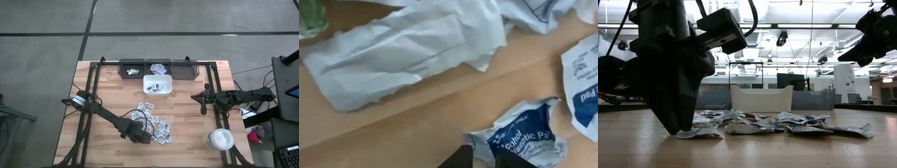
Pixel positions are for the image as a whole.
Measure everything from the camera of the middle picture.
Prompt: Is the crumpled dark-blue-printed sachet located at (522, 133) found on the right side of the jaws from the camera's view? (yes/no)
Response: yes

